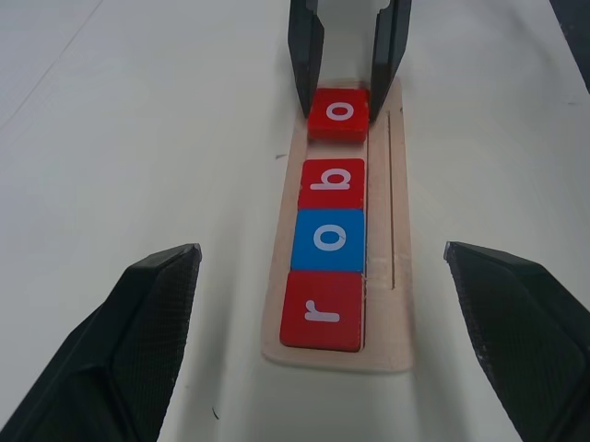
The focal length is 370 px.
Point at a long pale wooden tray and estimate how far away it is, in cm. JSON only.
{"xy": [385, 352], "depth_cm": 13.3}
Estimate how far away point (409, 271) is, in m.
0.147
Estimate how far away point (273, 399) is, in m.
0.136
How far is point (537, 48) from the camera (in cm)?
21.0
